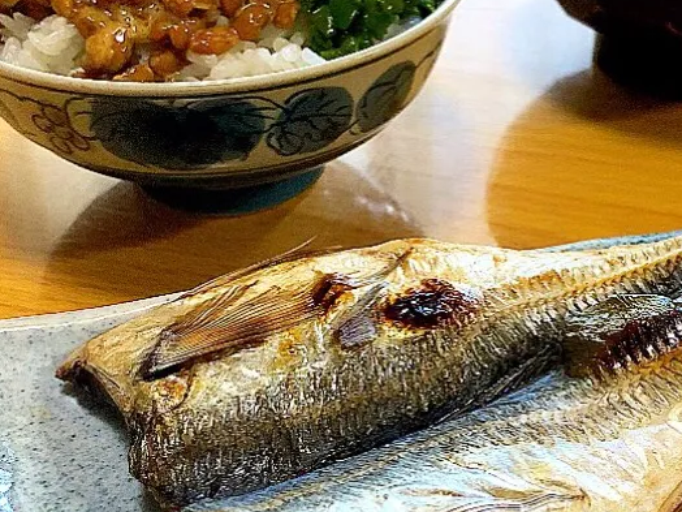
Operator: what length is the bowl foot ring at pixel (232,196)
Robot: approximately 0.046 metres
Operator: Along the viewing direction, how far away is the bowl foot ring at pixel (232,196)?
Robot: approximately 0.421 metres
